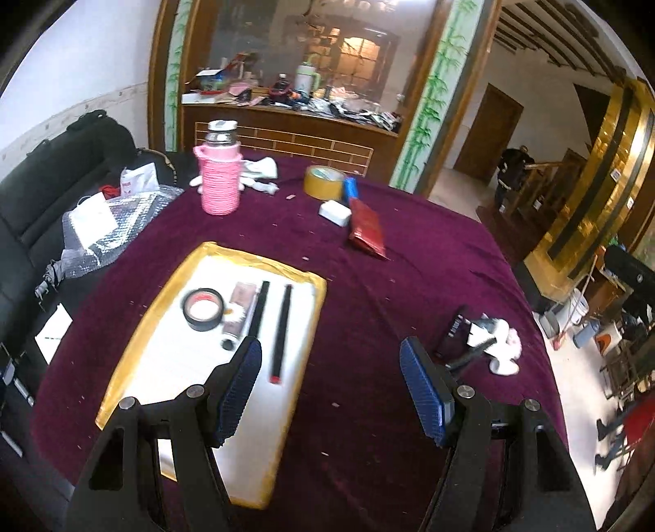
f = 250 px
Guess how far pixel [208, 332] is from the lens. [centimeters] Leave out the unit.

29

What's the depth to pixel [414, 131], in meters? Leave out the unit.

1.17

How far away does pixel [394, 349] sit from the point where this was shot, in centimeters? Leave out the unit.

34

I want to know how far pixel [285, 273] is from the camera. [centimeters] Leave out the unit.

35

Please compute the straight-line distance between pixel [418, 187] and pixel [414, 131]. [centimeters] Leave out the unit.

35

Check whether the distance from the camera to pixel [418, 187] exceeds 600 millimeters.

Yep.

